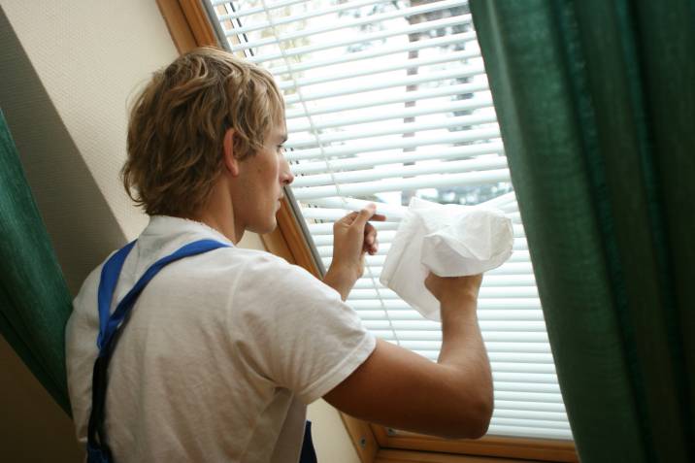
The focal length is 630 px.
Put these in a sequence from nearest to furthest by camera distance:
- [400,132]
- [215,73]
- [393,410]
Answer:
[393,410] < [215,73] < [400,132]

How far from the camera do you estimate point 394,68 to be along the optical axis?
138cm

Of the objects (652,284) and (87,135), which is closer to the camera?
(652,284)

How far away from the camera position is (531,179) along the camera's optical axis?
3.22 feet

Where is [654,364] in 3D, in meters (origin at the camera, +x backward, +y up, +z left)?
(-1.08, -0.23, -0.53)

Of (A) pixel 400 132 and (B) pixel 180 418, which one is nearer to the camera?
(B) pixel 180 418

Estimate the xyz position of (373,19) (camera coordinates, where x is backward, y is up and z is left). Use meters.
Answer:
(-1.33, 0.45, -0.05)

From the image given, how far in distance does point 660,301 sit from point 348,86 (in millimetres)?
811

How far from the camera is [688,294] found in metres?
1.00

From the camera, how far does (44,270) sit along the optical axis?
46.2 inches

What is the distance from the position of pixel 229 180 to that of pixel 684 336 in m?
0.84

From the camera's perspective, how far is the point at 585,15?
2.84 feet

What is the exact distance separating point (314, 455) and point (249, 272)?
0.52m

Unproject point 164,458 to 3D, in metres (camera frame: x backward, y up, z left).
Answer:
(-0.95, -0.34, 0.28)

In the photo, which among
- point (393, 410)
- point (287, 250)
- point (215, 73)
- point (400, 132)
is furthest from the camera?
point (287, 250)

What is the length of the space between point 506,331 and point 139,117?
3.47ft

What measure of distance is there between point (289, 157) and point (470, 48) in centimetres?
56

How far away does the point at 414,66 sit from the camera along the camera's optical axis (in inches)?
53.3

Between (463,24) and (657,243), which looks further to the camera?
(463,24)

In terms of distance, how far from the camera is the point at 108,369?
3.35 feet

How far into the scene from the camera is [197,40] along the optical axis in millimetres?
1547

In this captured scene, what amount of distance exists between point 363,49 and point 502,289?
68 centimetres

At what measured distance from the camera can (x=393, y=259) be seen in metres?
1.30
